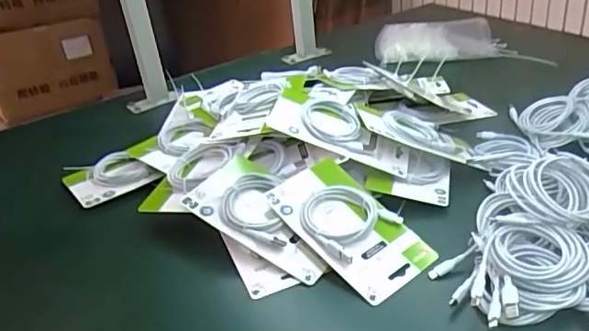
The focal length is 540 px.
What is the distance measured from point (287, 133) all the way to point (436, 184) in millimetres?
191

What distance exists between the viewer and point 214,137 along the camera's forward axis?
2.313 ft

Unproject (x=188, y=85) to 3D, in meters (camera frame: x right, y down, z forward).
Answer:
(-0.181, -0.139, 0.981)

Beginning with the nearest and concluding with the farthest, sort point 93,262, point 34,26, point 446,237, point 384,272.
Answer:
point 384,272
point 446,237
point 93,262
point 34,26

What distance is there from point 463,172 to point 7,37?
1.73 m

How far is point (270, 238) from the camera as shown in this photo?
1.901 ft

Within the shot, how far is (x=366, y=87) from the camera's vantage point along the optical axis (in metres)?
0.81

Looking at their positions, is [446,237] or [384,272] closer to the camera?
[384,272]

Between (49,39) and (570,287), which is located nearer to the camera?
(570,287)

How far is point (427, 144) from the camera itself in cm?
66.0

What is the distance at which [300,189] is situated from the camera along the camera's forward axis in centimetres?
61.6

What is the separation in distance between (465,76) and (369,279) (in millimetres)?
574

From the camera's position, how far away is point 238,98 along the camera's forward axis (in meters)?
0.76

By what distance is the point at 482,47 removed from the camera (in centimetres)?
100.9

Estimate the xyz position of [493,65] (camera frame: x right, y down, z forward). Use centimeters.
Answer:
(36.2, -18.2, 95.8)

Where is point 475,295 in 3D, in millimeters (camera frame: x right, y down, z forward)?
(163, 117, 473)

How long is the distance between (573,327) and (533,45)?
75.5cm

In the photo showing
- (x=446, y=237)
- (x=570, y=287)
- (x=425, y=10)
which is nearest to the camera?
(x=570, y=287)

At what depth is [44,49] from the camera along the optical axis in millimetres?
1990

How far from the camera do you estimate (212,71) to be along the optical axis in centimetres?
108.4

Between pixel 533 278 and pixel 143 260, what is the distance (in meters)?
0.45

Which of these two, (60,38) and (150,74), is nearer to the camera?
(150,74)

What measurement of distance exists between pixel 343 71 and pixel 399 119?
19.7 centimetres
